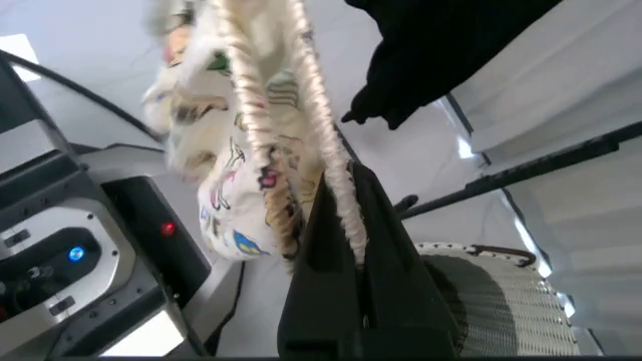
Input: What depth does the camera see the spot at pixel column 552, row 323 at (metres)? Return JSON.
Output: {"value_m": 0.75}
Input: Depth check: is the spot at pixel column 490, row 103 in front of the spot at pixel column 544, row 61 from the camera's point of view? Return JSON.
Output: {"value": false}
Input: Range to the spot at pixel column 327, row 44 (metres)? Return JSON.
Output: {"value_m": 1.29}
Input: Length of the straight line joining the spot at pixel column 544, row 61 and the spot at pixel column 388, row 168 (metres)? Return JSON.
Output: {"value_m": 0.64}
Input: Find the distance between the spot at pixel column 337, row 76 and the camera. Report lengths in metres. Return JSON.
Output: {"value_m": 1.26}
